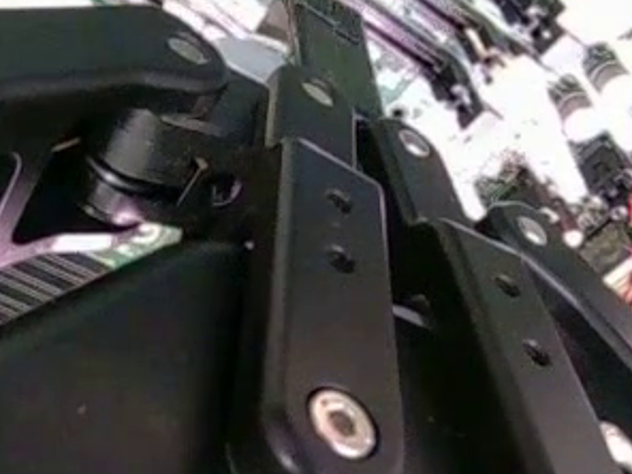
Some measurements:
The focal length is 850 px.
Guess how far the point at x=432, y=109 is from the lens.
0.200 m.
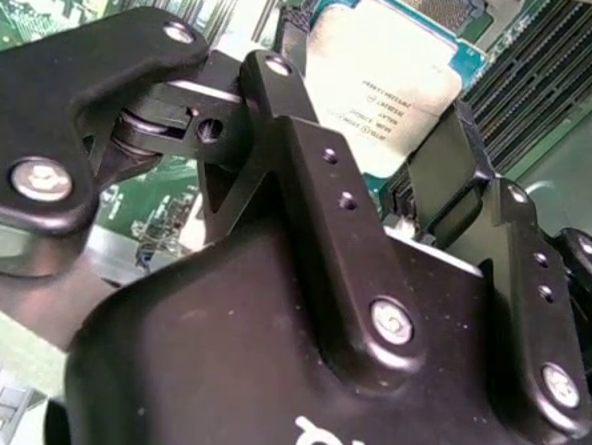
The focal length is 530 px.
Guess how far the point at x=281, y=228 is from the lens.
0.074 m.
